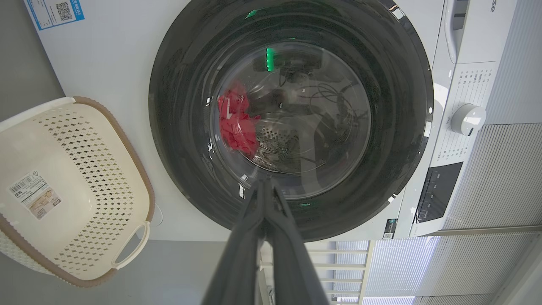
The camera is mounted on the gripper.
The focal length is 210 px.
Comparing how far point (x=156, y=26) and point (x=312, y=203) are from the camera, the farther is point (x=312, y=203).
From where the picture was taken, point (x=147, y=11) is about 30 cm away.
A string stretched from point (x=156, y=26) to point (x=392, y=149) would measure 42 cm.
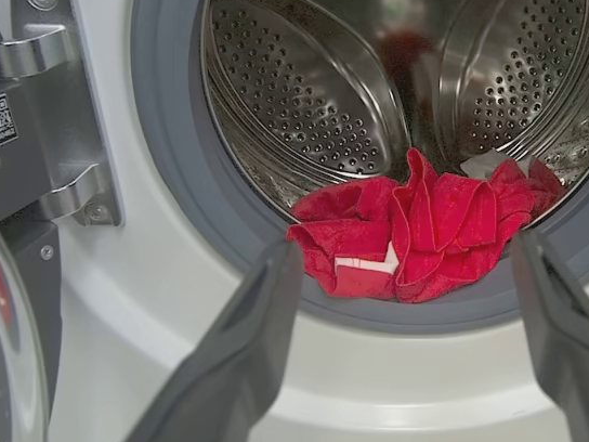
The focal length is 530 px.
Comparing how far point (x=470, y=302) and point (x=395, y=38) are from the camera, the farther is point (x=395, y=38).
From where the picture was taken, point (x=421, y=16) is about 53 cm away.
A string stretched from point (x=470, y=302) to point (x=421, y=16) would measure 33 cm.
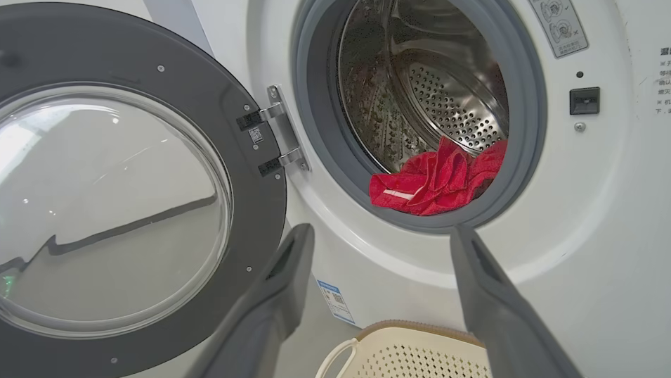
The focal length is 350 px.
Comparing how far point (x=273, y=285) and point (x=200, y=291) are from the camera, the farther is point (x=200, y=291).
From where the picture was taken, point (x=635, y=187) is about 23 cm away.
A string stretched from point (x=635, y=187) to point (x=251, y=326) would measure 29 cm.
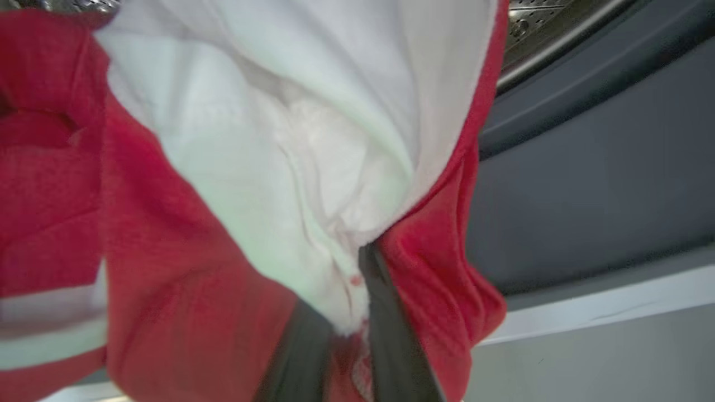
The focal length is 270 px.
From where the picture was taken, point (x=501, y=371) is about 38 cm away.
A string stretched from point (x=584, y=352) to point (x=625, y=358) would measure 9 cm.
